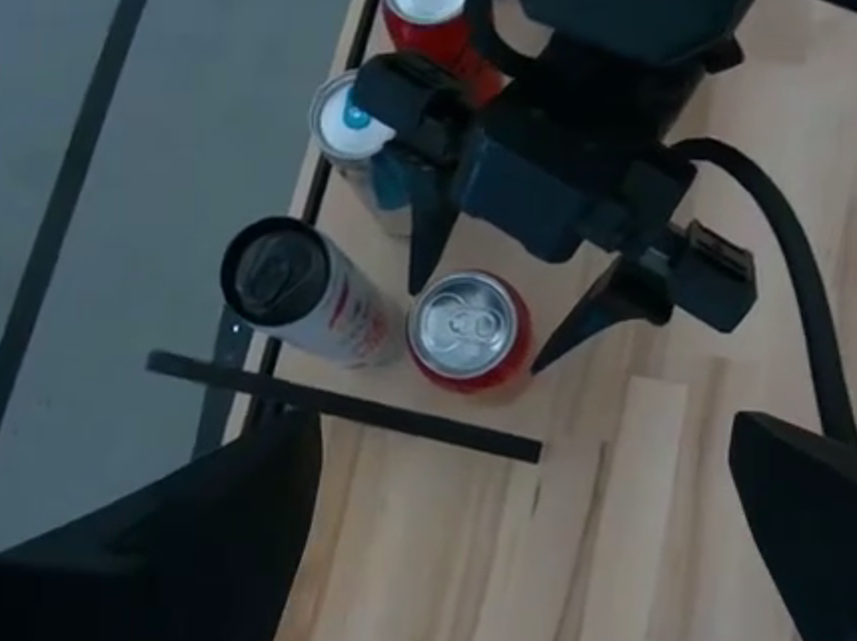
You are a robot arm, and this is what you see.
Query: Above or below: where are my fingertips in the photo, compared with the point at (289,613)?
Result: In the photo, the fingertips are above the point at (289,613).
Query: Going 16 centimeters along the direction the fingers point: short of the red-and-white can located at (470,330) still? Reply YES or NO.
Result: YES
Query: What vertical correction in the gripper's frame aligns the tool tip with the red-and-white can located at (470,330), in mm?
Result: Move 52 millimeters down.
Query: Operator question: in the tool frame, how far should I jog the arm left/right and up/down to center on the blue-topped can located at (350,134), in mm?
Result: It's 82 millimeters left and 38 millimeters up in the gripper's frame.
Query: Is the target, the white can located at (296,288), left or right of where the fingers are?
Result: Left, as far as I can tell.
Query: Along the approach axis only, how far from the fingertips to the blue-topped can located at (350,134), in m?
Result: Around 0.255 meters to go.
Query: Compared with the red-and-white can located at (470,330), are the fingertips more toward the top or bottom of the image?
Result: The fingertips are nearer the bottom of the image than the red-and-white can located at (470,330).
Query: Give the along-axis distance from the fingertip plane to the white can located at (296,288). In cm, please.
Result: It's 19.2 centimeters.
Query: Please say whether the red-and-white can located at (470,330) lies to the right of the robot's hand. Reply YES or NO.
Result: NO
